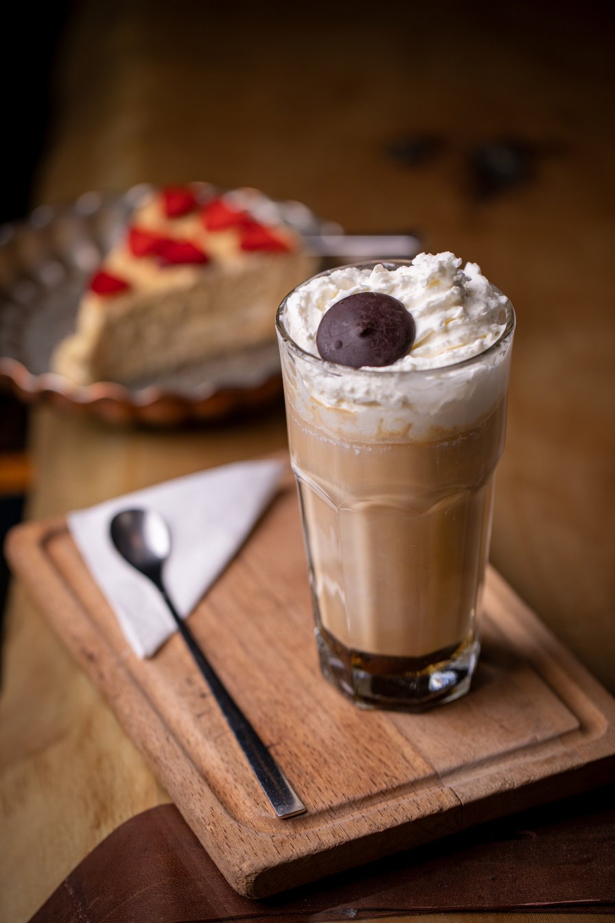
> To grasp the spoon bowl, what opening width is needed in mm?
26 mm
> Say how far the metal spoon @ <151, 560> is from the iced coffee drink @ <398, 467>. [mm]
129 mm
